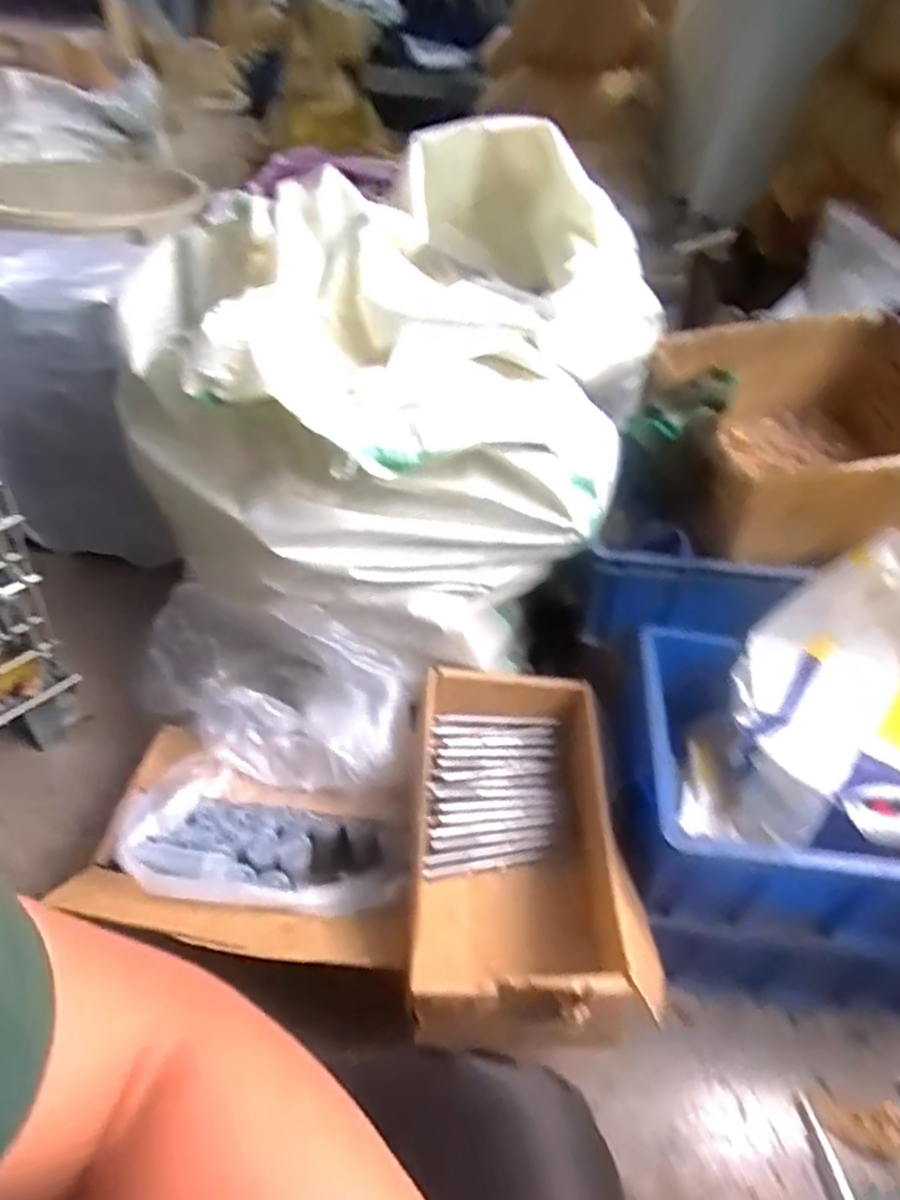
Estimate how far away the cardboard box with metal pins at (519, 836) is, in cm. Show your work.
Opposite edges: (534, 676), (534, 1047)
True size: about 38.8 cm
Apparent size = 1047 - 676 = 371 px
Focal length: about 750 px
Depth = focal length * true size / apparent size = 750 * 38.8 / 371 = 78.4 cm
